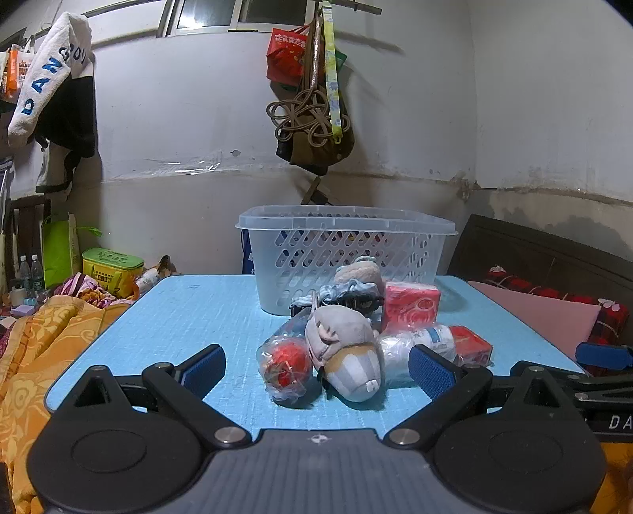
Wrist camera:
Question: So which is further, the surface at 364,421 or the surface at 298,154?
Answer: the surface at 298,154

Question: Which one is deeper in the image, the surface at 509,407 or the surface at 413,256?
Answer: the surface at 413,256

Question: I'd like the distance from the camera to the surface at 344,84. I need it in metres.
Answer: 1.042 meters

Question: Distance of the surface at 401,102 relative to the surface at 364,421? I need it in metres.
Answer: 1.327 meters

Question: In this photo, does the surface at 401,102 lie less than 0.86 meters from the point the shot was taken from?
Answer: no

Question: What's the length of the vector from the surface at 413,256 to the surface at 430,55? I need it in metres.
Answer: 1.358 meters

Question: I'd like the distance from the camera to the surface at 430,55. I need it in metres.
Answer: 1.047 meters

